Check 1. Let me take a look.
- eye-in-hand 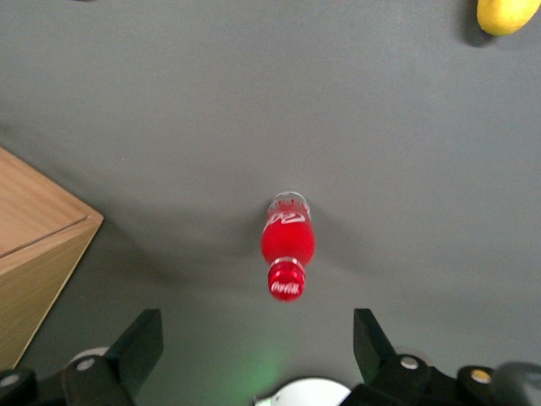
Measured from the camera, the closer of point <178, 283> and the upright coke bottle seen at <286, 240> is the upright coke bottle seen at <286, 240>.
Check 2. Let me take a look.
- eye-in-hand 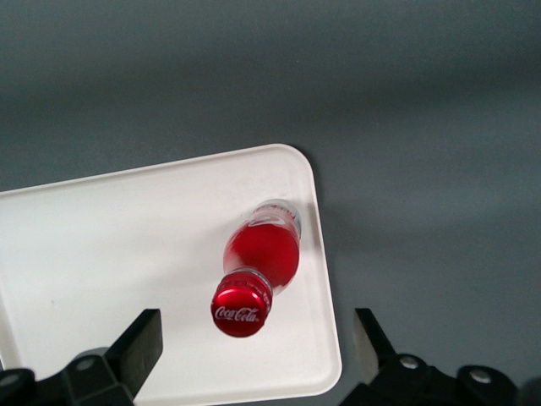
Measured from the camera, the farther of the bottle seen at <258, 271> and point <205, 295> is point <205, 295>.
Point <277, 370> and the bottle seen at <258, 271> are twenty-two centimetres apart.
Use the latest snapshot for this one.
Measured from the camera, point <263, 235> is twenty-three centimetres away.
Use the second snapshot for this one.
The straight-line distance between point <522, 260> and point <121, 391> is thirty-eight centimetres.
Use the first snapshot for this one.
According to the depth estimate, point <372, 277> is forty-four centimetres from the camera.
